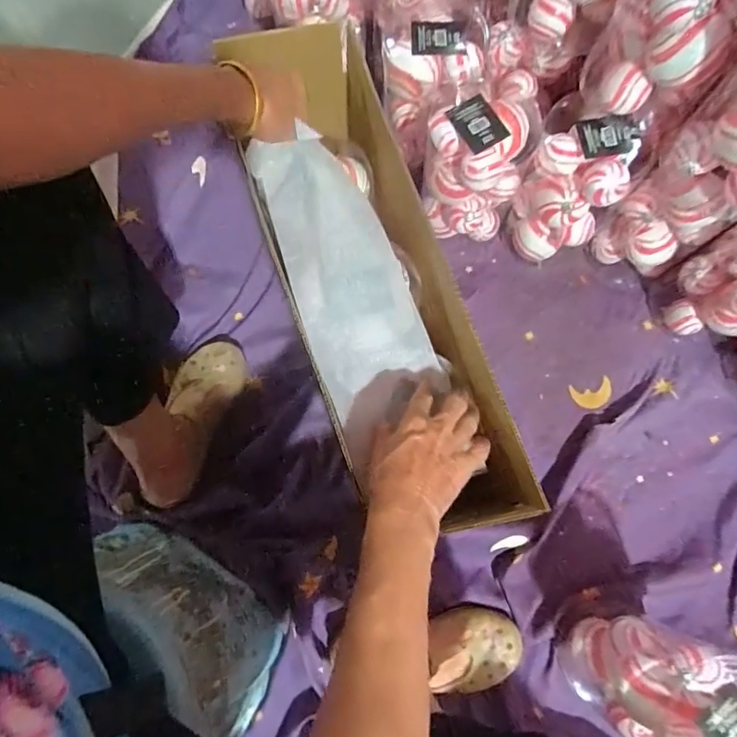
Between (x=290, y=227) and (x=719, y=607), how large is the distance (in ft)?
2.318

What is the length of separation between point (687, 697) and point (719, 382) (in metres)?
0.422

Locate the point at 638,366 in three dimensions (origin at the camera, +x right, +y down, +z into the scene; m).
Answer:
(0.386, -0.003, 0.707)

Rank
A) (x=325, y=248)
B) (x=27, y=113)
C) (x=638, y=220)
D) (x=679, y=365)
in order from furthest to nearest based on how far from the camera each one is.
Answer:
1. (x=679, y=365)
2. (x=638, y=220)
3. (x=325, y=248)
4. (x=27, y=113)

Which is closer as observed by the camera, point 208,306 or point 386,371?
point 386,371

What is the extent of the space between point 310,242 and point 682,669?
1.760ft

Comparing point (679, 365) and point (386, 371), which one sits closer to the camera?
point (386, 371)

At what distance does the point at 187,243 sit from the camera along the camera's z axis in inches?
30.15

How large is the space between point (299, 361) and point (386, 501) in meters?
0.398

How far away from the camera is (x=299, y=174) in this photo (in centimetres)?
52.1

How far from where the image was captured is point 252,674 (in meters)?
0.539

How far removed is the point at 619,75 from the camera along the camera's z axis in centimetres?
50.9

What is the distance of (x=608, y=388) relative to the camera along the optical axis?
70.1 cm

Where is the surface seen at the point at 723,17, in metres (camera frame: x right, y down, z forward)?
(0.312, -0.308, 0.434)

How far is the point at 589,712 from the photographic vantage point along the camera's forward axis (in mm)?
631

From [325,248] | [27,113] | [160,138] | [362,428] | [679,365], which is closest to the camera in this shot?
[27,113]

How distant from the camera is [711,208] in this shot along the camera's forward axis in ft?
1.792

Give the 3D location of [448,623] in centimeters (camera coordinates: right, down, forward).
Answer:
(9.6, 30.7, 59.5)

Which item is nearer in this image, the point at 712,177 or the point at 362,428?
the point at 362,428

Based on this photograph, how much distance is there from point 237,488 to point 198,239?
1.267 feet

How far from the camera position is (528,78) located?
0.631m

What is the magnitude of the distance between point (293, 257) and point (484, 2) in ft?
1.368

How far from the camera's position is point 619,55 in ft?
1.769
